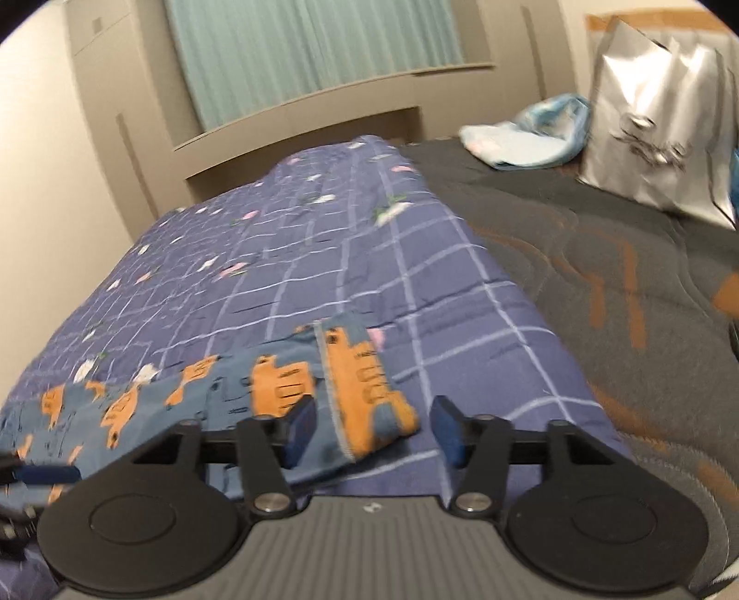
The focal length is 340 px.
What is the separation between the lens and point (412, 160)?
0.894 meters

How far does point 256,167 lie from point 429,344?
1844mm

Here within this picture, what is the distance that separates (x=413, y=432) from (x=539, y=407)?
0.216 feet

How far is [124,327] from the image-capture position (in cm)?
43.9

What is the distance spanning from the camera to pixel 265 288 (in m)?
0.364

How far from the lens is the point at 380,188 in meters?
0.519

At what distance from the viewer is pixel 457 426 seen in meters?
0.092

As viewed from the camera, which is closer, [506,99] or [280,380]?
[280,380]

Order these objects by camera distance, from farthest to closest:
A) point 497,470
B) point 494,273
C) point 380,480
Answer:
point 494,273 > point 380,480 > point 497,470

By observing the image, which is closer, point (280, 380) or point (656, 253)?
point (280, 380)

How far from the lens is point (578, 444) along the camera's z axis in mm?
74

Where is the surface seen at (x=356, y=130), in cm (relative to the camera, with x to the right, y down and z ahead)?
(-9.2, -100.0, 160.5)

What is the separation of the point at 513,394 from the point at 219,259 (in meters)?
0.495

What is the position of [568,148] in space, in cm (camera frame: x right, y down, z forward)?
(45.0, -39.8, 62.5)

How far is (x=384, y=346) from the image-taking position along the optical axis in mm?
251

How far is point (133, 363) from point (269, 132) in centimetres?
153.9

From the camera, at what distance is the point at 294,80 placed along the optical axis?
1.674 meters

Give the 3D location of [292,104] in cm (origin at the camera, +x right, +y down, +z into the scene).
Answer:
(-40.3, -106.9, 141.1)

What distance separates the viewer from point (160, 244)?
2.690 ft

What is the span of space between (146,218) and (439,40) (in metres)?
2.080

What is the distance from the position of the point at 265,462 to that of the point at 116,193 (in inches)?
88.02

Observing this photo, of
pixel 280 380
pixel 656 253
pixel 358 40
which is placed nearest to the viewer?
pixel 280 380

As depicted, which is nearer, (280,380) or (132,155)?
(280,380)
